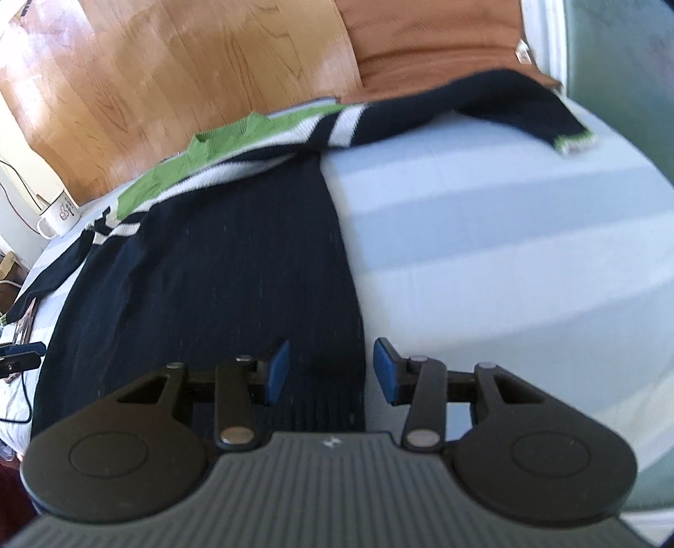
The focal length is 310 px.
- Distance, the surface at x=442, y=55 to the surface at x=553, y=53? Give it in mm. Digits only.
= 199
- Depth of the surface at x=376, y=42 from the viewer? Give it in mm. Digits only.
= 341
- In this picture, how far from the camera is the surface at x=553, y=53? Give it in mm. Digits only.
= 306
- Need the farther of the surface at x=172, y=138 and the surface at x=413, y=44 from the camera.
= surface at x=172, y=138
- How far from the camera would you say the surface at x=502, y=49 is? Give it in mm. Digits only.
= 318
- What's the distance to the surface at x=442, y=55 from the camera position? Give it in mm. Digits only.
= 340
